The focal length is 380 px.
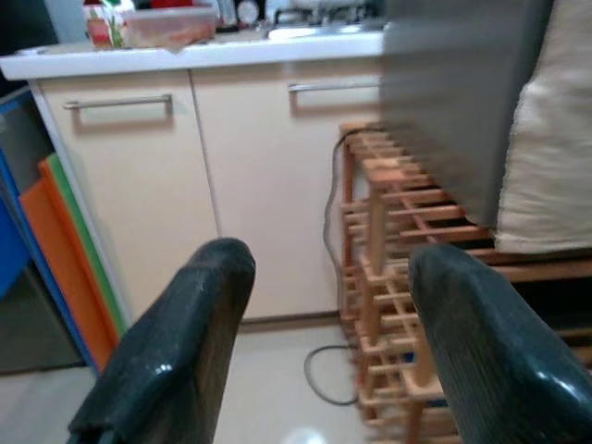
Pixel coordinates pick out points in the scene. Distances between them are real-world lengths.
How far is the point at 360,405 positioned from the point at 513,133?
78.7 centimetres

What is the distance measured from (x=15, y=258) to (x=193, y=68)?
0.548 meters

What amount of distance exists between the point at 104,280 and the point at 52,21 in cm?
80.7

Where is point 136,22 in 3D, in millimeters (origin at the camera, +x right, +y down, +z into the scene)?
(-293, -359, 672)

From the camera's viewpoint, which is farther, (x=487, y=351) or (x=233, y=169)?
(x=233, y=169)

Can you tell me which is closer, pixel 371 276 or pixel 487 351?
pixel 487 351

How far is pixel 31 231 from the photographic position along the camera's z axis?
2.492 ft

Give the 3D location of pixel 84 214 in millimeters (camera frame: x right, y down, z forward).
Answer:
(-492, -17, 856)

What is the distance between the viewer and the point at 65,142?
0.774m

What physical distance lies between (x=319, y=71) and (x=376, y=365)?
23.39 inches

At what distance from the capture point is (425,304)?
9.6 cm

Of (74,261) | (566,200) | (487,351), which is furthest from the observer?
(74,261)

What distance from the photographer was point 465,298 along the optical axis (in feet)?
0.241

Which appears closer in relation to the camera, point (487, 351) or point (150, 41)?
point (487, 351)

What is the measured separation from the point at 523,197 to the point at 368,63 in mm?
502

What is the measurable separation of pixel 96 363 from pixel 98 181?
0.492 meters

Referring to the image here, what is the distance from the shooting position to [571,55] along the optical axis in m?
0.262

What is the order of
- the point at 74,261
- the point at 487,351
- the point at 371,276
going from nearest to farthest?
the point at 487,351 < the point at 371,276 < the point at 74,261

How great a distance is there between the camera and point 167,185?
0.840m

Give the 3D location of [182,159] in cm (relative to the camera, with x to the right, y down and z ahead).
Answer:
(-25.1, -13.4, 81.0)

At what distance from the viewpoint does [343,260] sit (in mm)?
970

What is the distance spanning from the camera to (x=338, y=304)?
3.510ft

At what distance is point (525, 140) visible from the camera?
0.309 metres
